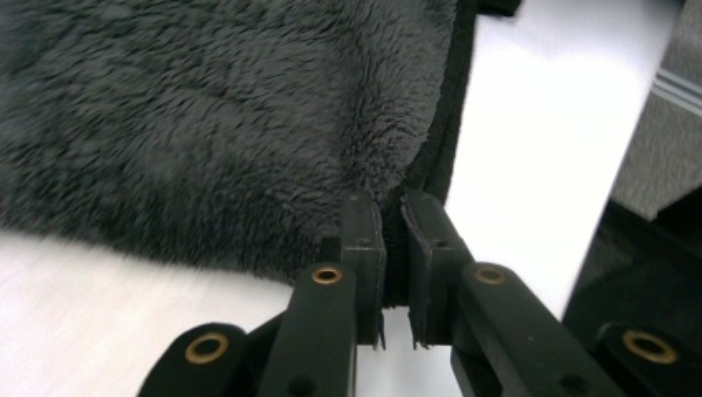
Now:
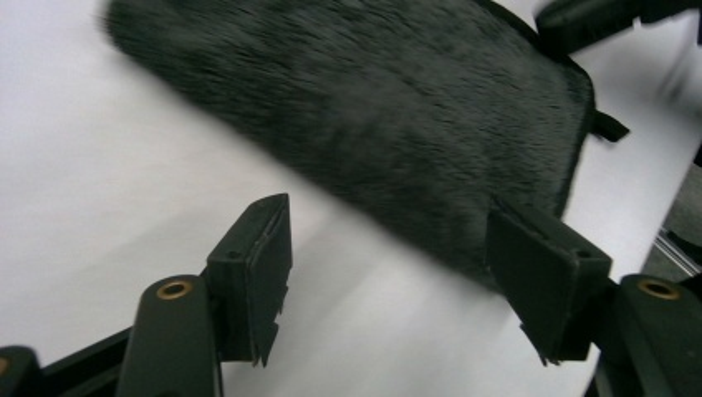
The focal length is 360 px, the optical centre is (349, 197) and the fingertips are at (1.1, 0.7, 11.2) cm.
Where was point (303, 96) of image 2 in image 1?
[94, 177]
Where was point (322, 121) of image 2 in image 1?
[126, 200]
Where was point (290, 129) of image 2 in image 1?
[96, 231]
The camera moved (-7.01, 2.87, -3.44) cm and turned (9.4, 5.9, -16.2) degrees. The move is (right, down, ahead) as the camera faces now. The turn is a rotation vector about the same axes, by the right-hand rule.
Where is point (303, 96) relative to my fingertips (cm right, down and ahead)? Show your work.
In image 1: (94, 177)
Lens distortion: small
Without the rotation = (94, 177) rotated by (-9.4, -5.9, 16.2) degrees = (47, 155)
Parallax in x = 47 - 303 = -256 px
Pixels from centre = 47 - 349 = -302 px
Depth = (focal length * move right - pixels from centre * move ahead) / parallax = (360 * (-7.01) - (-302) * (-3.44)) / (-256) = (-2523.6 - 1038.88) / (-256) = -3562.48 / (-256) = 13.9 cm
Right of the camera = (x - centre x) * depth / focal length = (303 - 349) * 13.9 / 360 = -1.8 cm
Down from the camera = (y - centre y) * depth / focal length = (96 - 197) * 13.9 / 360 = -3.9 cm
Offset = (right, down, depth) - fingertips = (-1.8, -3.9, 13.9) - (1.1, 0.7, 11.2) = (-2.9, -4.6, 2.7) cm
Would the fingertips close on that exact spot? no
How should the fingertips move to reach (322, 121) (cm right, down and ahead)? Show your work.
In image 1: (126, 200)
Lens distortion: small
Without the rotation = (126, 200) rotated by (-9.4, -5.9, 16.2) degrees = (72, 188)
Parallax in x = 72 - 322 = -250 px
Pixels from centre = 72 - 349 = -277 px
Depth = (focal length * move right - pixels from centre * move ahead) / parallax = (360 * (-7.01) - (-277) * (-3.44)) / (-250) = (-2523.6 - 952.88) / (-250) = -3476.48 / (-250) = 13.9 cm
Right of the camera = (x - centre x) * depth / focal length = (322 - 349) * 13.9 / 360 = -1.0 cm
Down from the camera = (y - centre y) * depth / focal length = (121 - 197) * 13.9 / 360 = -2.9 cm
Offset = (right, down, depth) - fingertips = (-1.0, -2.9, 13.9) - (1.1, 0.7, 11.2) = (-2.1, -3.6, 2.7) cm
Would the fingertips close on that exact spot? no
